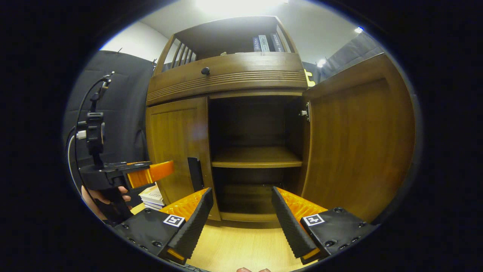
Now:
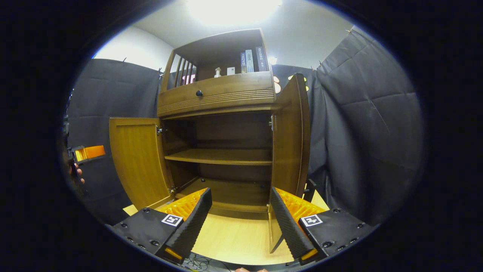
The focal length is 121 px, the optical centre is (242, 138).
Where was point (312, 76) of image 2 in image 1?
[317, 71]
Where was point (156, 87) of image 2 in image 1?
[149, 79]
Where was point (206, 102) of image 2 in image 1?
[214, 83]
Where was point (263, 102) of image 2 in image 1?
[293, 86]
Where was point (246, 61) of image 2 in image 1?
[260, 45]
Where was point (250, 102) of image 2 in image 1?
[276, 85]
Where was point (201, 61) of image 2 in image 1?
[203, 48]
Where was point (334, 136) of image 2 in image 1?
hidden
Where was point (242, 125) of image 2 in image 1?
[249, 118]
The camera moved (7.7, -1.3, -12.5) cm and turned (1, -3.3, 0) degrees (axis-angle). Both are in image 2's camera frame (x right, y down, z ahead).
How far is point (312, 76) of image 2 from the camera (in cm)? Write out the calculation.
In image 1: (317, 71)
Lens distortion: too large to triangulate
Depth ≈ 102.6 cm
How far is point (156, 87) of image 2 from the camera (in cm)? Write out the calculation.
In image 1: (149, 79)
Lens distortion: too large to triangulate
Depth ≈ 102.3 cm
